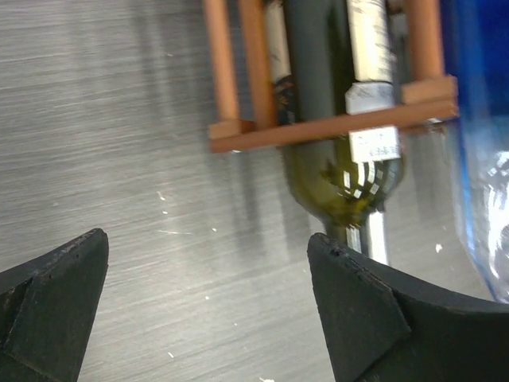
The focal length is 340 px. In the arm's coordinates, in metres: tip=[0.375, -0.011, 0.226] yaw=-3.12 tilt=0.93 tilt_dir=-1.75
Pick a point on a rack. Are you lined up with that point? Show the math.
Rack: at (429, 107)
Going straight down, the gripper lands at: (157, 216)
Gap right in the picture ≈ 0.099 m
Gap up in the picture ≈ 0.057 m
Picture right, in the arm's axes = (cos(yaw), sin(yaw)) = (cos(-3.12), sin(-3.12)) = (-1.000, -0.022)
Picture up, in the arm's axes = (-sin(yaw), cos(yaw)) = (0.022, -1.000)
Move = gap right * picture right + gap up * picture up = 0.099 * (-1.000, -0.022) + 0.057 * (0.022, -1.000) = (-0.098, -0.059) m
Goal = tip + move = (0.375, -0.011) + (-0.098, -0.059) = (0.277, -0.070) m
Distance to move = sqrt((-0.098)^2 + (-0.059)^2) = 0.114 m
Lined up (within 0.02 m)? 0.114 >= 0.02, so no
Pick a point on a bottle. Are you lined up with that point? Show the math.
Bottle: at (342, 177)
Going straight down, the gripper lands at: (157, 216)
Gap right in the picture ≈ 0.096 m
Gap up in the picture ≈ 0.030 m
Picture right, in the arm's axes = (cos(yaw), sin(yaw)) = (cos(-3.12), sin(-3.12)) = (-1.000, -0.022)
Picture up, in the arm's axes = (-sin(yaw), cos(yaw)) = (0.022, -1.000)
Move = gap right * picture right + gap up * picture up = 0.096 * (-1.000, -0.022) + 0.030 * (0.022, -1.000) = (-0.095, -0.032) m
Goal = tip + move = (0.375, -0.011) + (-0.095, -0.032) = (0.280, -0.043) m
Distance to move = sqrt((-0.095)^2 + (-0.032)^2) = 0.100 m
Lined up (within 0.02 m)? 0.100 >= 0.02, so no
